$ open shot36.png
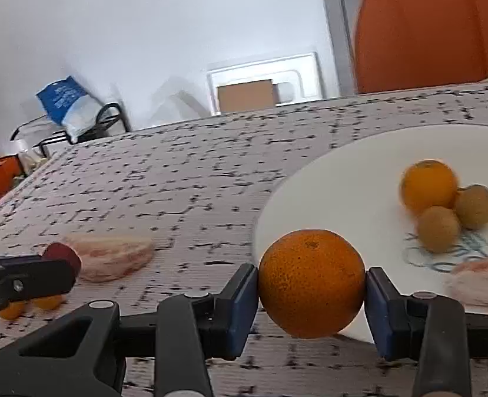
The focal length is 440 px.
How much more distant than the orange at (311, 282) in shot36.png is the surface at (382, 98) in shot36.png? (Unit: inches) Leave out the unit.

13.6

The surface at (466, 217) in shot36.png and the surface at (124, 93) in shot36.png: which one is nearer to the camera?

surface at (466, 217) in shot36.png

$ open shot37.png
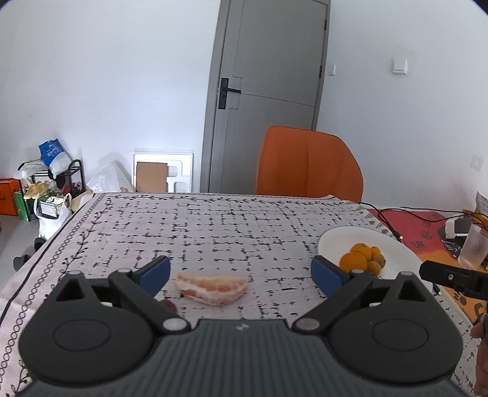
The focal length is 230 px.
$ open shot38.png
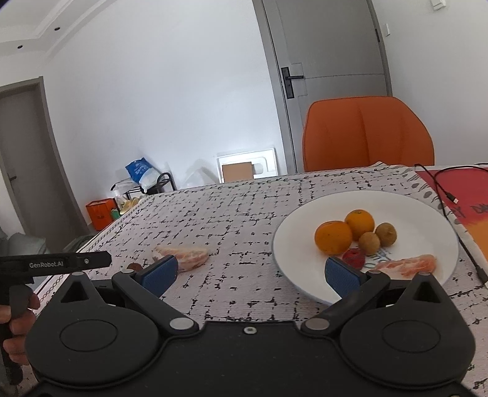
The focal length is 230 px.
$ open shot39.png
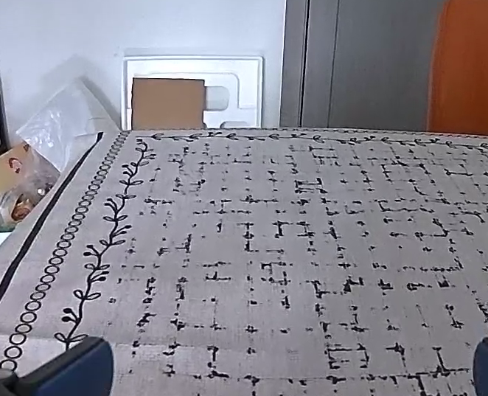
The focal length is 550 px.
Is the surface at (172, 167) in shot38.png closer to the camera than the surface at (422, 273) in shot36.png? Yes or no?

no

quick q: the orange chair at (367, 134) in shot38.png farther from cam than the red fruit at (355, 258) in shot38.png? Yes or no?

yes

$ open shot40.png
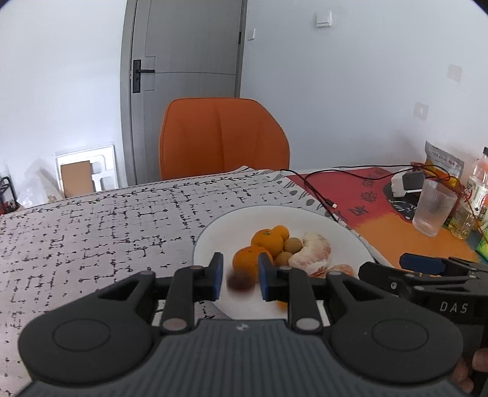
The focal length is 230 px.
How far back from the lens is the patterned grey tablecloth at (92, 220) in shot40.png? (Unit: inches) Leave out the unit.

12.1

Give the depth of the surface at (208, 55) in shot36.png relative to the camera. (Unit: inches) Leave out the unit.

68.8

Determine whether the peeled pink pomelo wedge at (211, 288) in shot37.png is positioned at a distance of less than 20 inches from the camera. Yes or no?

yes

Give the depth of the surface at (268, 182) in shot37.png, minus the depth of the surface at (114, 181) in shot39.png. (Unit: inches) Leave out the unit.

8.4

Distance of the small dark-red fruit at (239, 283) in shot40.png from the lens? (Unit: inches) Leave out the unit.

8.8

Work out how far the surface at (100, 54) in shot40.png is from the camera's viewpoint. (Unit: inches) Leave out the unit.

39.6

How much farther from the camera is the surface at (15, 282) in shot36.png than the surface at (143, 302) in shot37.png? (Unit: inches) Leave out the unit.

3.9

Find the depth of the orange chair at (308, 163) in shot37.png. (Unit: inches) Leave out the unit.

32.7

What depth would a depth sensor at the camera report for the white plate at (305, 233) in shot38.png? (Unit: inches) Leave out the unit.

10.4

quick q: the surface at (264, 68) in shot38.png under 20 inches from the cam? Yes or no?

no

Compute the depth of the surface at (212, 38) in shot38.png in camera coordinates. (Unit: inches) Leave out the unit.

55.5

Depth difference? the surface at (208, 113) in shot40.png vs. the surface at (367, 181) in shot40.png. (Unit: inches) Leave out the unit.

5.1

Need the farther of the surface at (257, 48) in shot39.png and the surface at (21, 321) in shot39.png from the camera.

surface at (257, 48) in shot39.png

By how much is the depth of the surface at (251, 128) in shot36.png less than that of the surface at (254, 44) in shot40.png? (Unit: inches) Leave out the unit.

31.7

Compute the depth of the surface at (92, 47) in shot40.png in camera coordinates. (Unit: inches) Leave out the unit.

37.4

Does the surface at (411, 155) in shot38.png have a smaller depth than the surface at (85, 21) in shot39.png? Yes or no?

yes

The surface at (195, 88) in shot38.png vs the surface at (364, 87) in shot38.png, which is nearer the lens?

surface at (364, 87) in shot38.png

